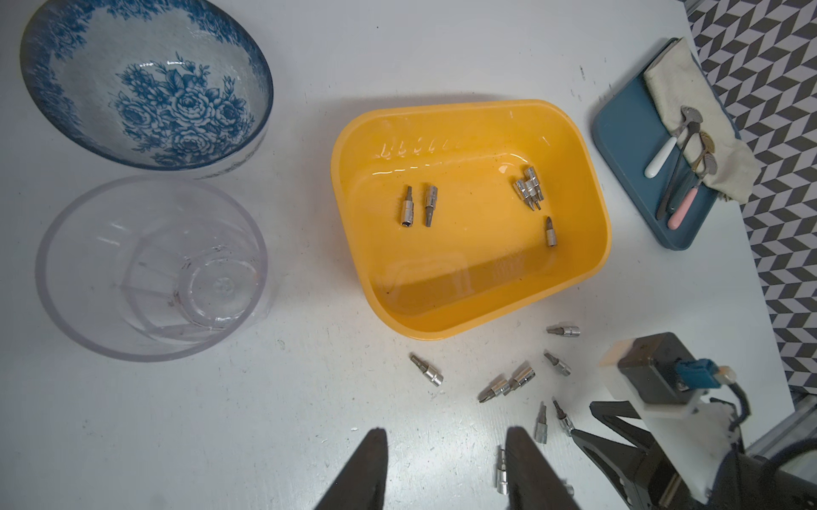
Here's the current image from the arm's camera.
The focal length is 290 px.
Find the left/right offset of the storage box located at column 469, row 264 relative to the tips of the gripper. I need it in cm. Positive means right.
+4.9
how far do I still have to push forward to be even with the storage box
I need it in cm.
20.5
